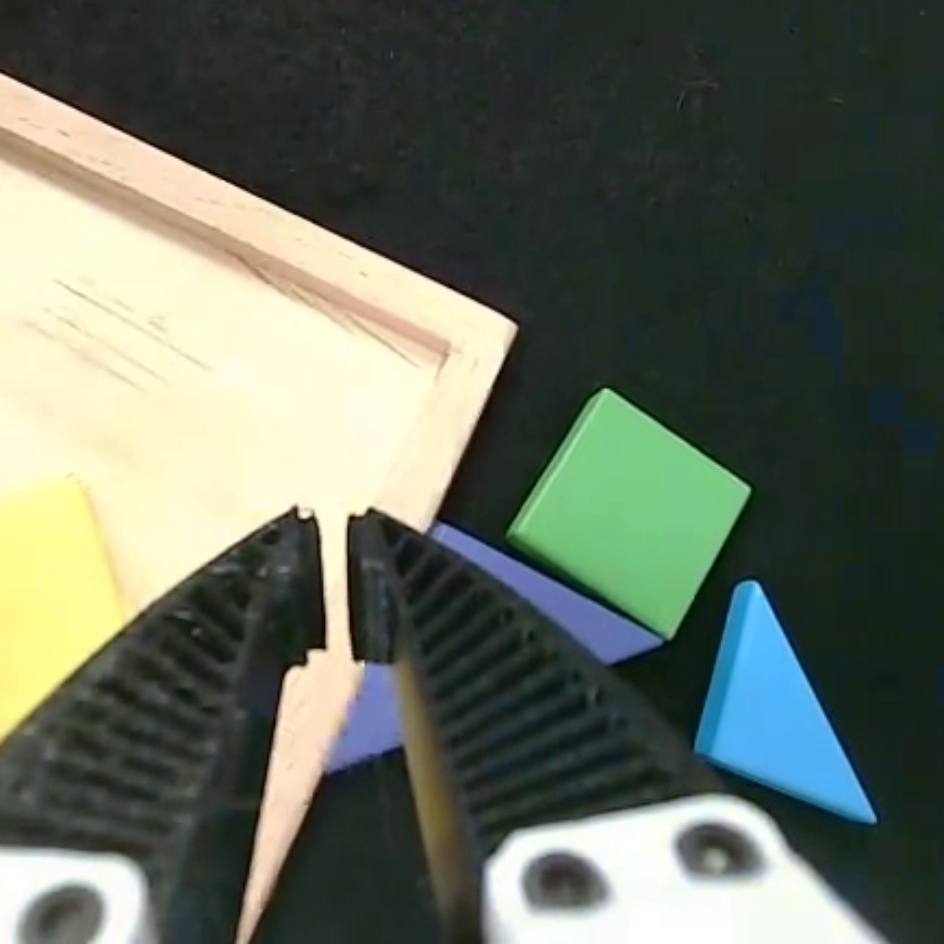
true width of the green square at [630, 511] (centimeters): 3.6
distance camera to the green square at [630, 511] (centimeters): 18.7
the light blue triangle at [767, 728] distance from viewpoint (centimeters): 18.2
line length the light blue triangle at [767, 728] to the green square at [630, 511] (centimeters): 4.6
